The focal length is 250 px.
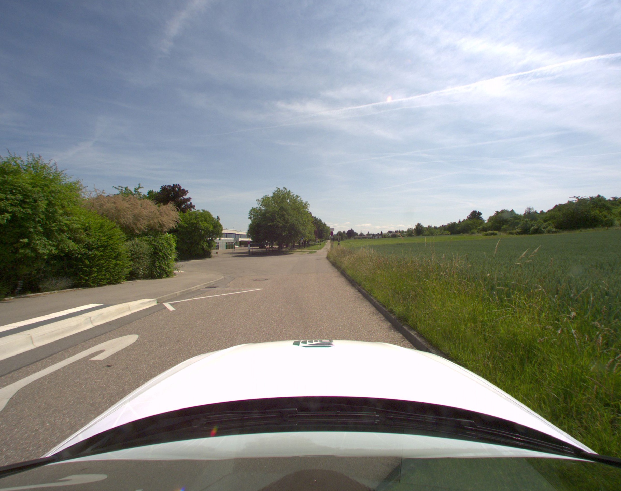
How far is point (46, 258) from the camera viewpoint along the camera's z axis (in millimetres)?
8380

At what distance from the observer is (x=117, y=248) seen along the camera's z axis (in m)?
9.50

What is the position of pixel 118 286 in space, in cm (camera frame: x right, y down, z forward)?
(-714, 150, 917)

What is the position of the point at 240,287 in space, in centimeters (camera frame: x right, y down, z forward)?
(-277, 165, 976)

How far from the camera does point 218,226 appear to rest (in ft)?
155

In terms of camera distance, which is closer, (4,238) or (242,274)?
(4,238)

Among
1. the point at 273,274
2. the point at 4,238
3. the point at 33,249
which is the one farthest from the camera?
the point at 273,274

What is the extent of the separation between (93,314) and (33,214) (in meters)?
3.54

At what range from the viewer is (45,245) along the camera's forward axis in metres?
6.55

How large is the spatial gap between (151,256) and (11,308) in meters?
6.54

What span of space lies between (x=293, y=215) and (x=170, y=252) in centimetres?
4268

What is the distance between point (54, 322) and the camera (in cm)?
456

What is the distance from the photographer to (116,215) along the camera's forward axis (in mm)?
10965

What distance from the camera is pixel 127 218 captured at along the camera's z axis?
11.1 m

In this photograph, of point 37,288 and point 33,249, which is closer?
point 33,249

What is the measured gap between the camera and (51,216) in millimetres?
6783

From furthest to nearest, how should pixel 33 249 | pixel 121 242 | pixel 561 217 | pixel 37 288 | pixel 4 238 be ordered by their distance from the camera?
1. pixel 561 217
2. pixel 121 242
3. pixel 37 288
4. pixel 33 249
5. pixel 4 238

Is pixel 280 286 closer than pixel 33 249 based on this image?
No

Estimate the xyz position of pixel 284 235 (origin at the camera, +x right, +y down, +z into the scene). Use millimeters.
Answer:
(-5181, -1906, 49216)

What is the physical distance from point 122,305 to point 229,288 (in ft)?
12.4

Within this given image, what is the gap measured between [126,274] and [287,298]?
7.93m

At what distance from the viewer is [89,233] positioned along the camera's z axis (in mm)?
8426

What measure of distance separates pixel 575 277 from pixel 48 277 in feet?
42.5
